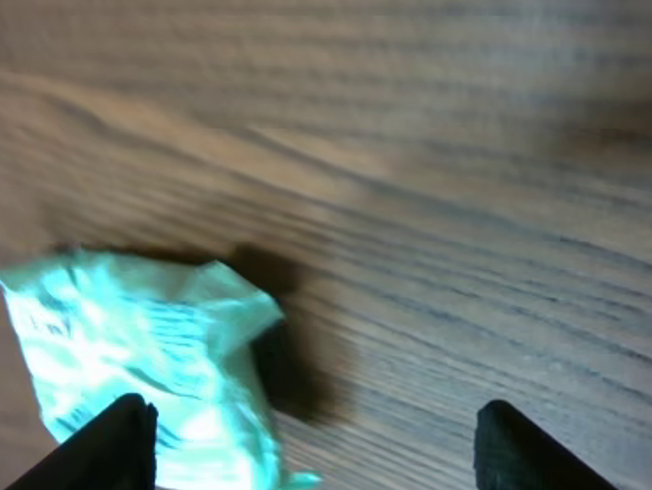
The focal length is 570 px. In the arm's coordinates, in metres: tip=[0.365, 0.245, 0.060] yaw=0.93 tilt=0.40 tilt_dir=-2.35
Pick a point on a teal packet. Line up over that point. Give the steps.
Teal packet: pixel (133, 325)
Spot straight below the gripper: (424, 270)
Error right in the image ≈ -0.073 m
Error up in the image ≈ -0.019 m
Image right, in the arm's axes = (cos(yaw), sin(yaw)) = (cos(0.93), sin(0.93)) = (0.598, 0.802)
Image up, in the arm's axes = (-sin(yaw), cos(yaw)) = (-0.802, 0.598)
Move = error right × image right + error up × image up = -0.073 × (0.598, 0.802) + (-0.019) × (-0.802, 0.598) = (-0.028, -0.070) m
New position = tip + move = (0.365, 0.245) + (-0.028, -0.070) = (0.337, 0.175) m
Length of the move = √((-0.028)² + (-0.070)²) = 0.075 m
Already lined up (within 0.02 m)? 0.075 ≥ 0.02, so no
